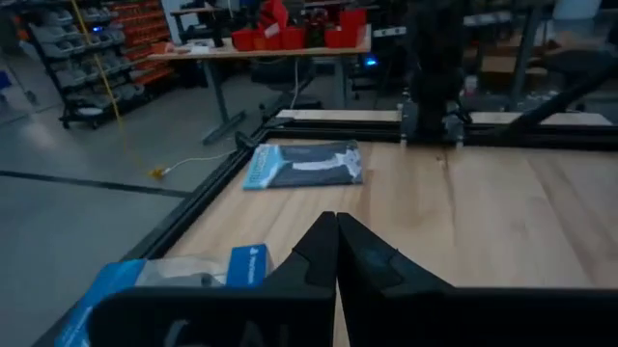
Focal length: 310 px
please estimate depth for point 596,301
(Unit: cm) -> It's roughly 3.6 cm from the lens.
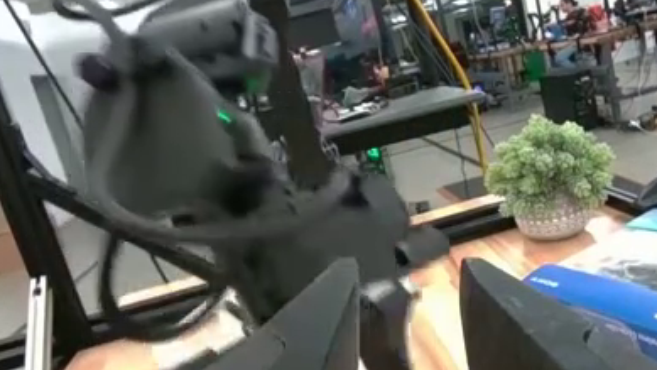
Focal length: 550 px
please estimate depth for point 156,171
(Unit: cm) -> It's roughly 23.6 cm from the lens.
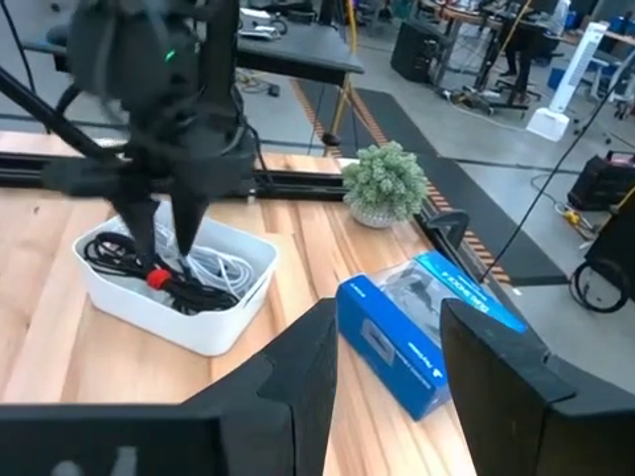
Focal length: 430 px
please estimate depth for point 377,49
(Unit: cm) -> It's roughly 484.2 cm from the lens.
